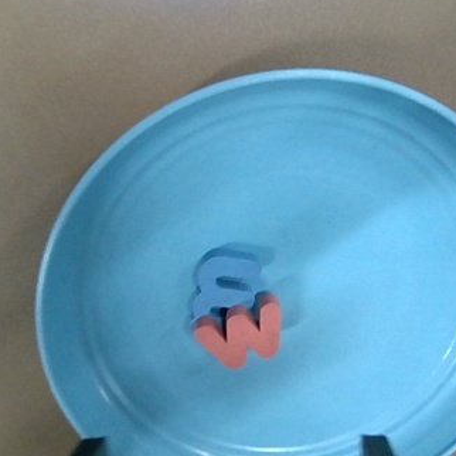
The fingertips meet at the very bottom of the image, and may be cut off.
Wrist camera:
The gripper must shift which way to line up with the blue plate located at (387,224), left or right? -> Right.
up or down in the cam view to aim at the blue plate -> Up.
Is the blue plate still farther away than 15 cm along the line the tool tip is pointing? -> No.
